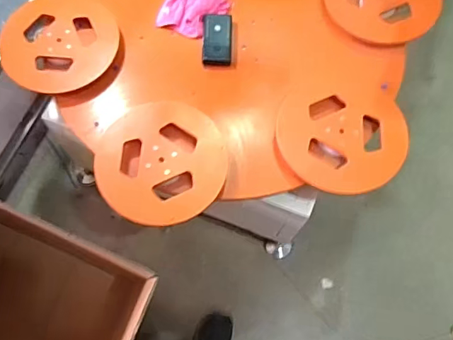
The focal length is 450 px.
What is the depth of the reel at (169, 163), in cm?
95.1
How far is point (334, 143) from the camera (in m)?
0.944
